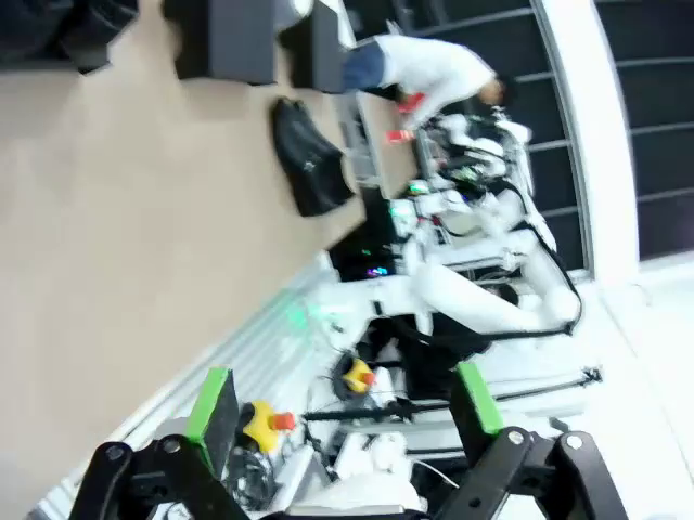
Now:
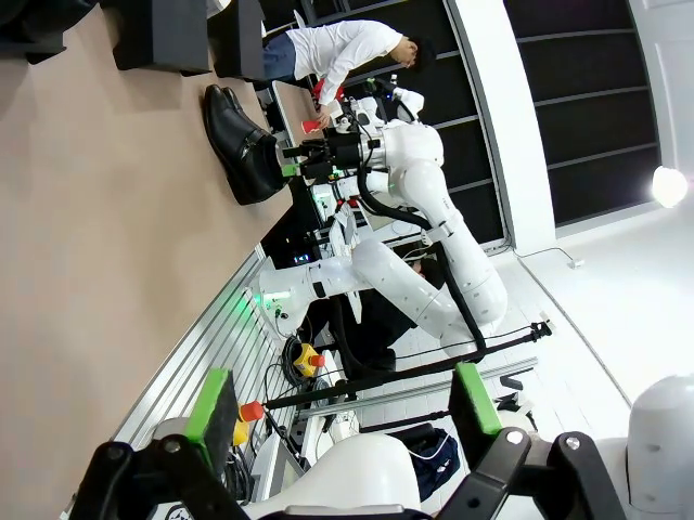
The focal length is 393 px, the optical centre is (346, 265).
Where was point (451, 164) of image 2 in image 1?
[537, 188]
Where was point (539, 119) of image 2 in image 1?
[632, 148]
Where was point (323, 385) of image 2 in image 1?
[371, 403]
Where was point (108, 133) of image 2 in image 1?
[163, 143]
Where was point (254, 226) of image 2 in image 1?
[314, 239]
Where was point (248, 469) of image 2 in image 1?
[274, 476]
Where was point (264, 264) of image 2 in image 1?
[325, 277]
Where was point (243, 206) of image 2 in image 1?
[305, 218]
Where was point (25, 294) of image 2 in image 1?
[60, 290]
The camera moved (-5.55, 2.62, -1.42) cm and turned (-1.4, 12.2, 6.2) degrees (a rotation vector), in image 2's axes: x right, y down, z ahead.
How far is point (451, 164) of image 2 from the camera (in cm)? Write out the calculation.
Same point in image 1: (537, 188)
Lens distortion: too large to triangulate
Estimated depth ≈ 399.0 cm
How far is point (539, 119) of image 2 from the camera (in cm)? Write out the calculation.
Same point in image 1: (632, 148)
Lens distortion: too large to triangulate
Estimated depth ≈ 342.1 cm
